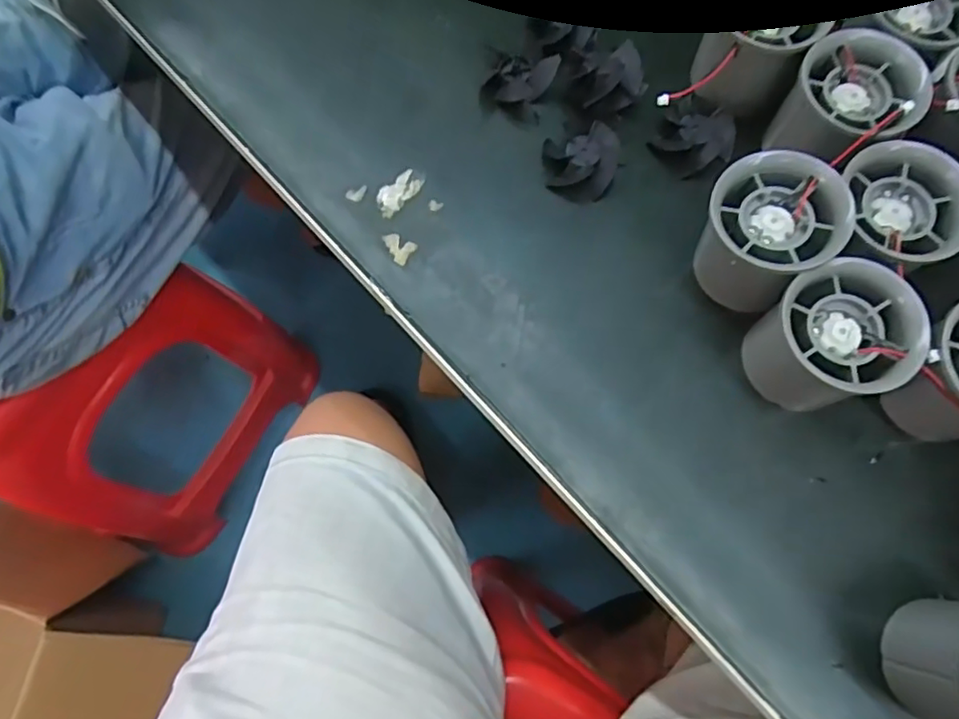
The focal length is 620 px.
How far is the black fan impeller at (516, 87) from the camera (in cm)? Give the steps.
Edge pixels: (549, 55), (523, 122)
Physical size ≈ 3.9 cm
Size in pixels = √((549 − 523)² + (122 − 55)²) = 72 px
Depth = focal length × physical size / size in pixels = 620 × 3.9 / 72 = 33.6 cm
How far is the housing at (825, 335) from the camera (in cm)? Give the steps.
Edge pixels: (742, 342), (930, 341)
Physical size ≈ 8.2 cm
Size in pixels = √((930 − 742)² + (342 − 341)²) = 188 px
Depth = focal length × physical size / size in pixels = 620 × 8.2 / 188 = 27.0 cm
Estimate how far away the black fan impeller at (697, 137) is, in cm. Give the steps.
Edge pixels: (647, 142), (735, 142)
Physical size ≈ 4.6 cm
Size in pixels = 735 − 647 = 88 px
Depth = focal length × physical size / size in pixels = 620 × 4.6 / 88 = 32.4 cm
